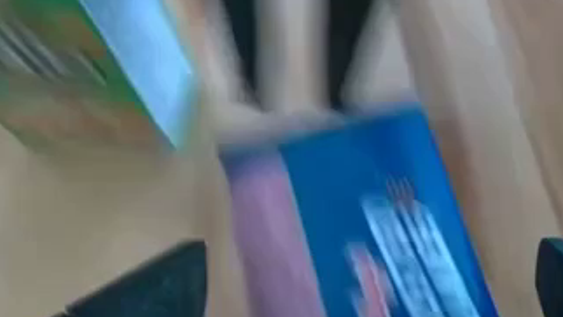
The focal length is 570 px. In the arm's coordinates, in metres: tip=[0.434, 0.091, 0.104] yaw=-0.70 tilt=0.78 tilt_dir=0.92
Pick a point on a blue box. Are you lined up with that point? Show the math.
Blue box: pixel (404, 286)
Going straight down, the gripper lands at: (380, 261)
Error right in the picture: about 0.004 m
Error up in the picture: about -0.007 m
Picture right, in the arm's axes = (cos(yaw), sin(yaw)) = (cos(-0.70), sin(-0.70)) = (0.765, -0.644)
Picture up, in the arm's axes = (-sin(yaw), cos(yaw)) = (0.644, 0.765)
Move = error right * picture right + error up * picture up = 0.004 * (0.765, -0.644) + (-0.007) * (0.644, 0.765) = (-0.001, -0.008) m
Goal = tip + move = (0.434, 0.091) + (-0.001, -0.008) = (0.433, 0.083) m
Distance to move = sqrt((-0.001)^2 + (-0.008)^2) = 0.008 m
Lined up (within 0.02 m)? 0.008 < 0.02, so yes
